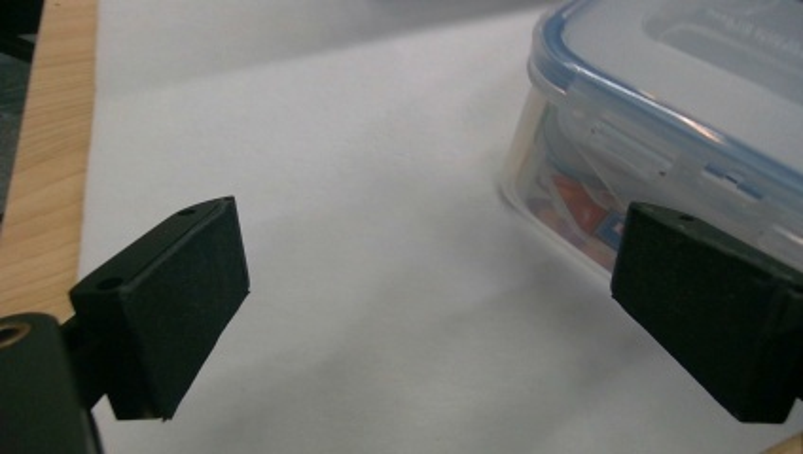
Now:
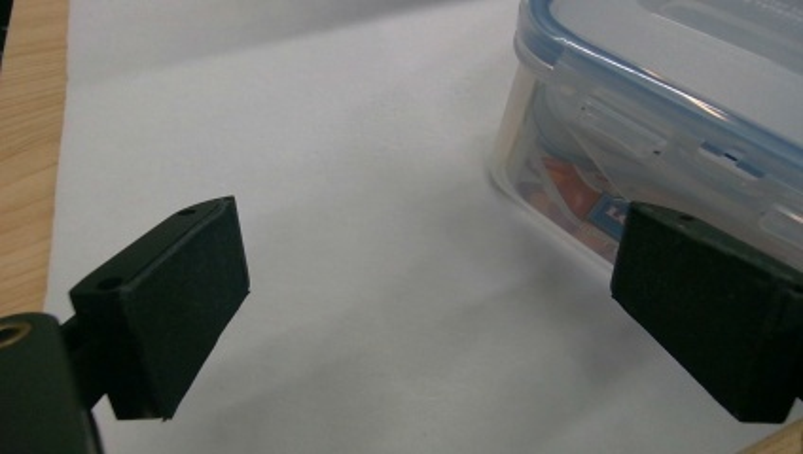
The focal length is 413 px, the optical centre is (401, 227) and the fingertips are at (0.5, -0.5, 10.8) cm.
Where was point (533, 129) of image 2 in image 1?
[543, 148]
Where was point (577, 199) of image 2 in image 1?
[584, 215]
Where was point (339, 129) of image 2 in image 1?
[355, 143]
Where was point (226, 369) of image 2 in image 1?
[233, 370]
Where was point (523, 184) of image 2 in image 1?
[533, 199]
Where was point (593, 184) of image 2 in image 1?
[600, 201]
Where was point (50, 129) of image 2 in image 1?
[76, 138]
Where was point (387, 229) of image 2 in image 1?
[397, 239]
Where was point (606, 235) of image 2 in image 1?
[613, 250]
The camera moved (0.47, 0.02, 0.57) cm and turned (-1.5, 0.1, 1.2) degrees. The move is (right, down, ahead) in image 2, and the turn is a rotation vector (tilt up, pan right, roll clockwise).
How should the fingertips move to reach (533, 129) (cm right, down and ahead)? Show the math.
In image 1: (543, 148)
Lens distortion: small
Without the rotation = (543, 148) rotated by (1.5, -0.1, -1.2) degrees = (541, 134)
Disparity in x = 541 − 533 = 8 px, too small to triangulate
Depth ≈ 13.0 cm
Right of the camera = (x − centre x) × depth / focal length = (533 − 401) × 13.0 / 413 = 4.2 cm
Down from the camera = (y − centre y) × depth / focal length = (129 − 227) × 13.0 / 413 = -3.1 cm
Offset = (right, down, depth) − fingertips = (4.2, -3.1, 13.0) − (0.5, -0.5, 10.8) = (3.7, -2.6, 2.2) cm
Is that point where the fingertips would close? no
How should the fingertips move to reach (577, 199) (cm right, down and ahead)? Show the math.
In image 1: (584, 215)
Lens distortion: small
Without the rotation = (584, 215) rotated by (1.5, -0.1, -1.2) degrees = (583, 200)
Disparity in x = 583 − 577 = 6 px, too small to triangulate
Depth ≈ 13.4 cm
Right of the camera = (x − centre x) × depth / focal length = (577 − 401) × 13.4 / 413 = 5.7 cm
Down from the camera = (y − centre y) × depth / focal length = (199 − 227) × 13.4 / 413 = -0.9 cm
Offset = (right, down, depth) − fingertips = (5.7, -0.9, 13.4) − (0.5, -0.5, 10.8) = (5.2, -0.4, 2.6) cm
Is that point where the fingertips would close? no
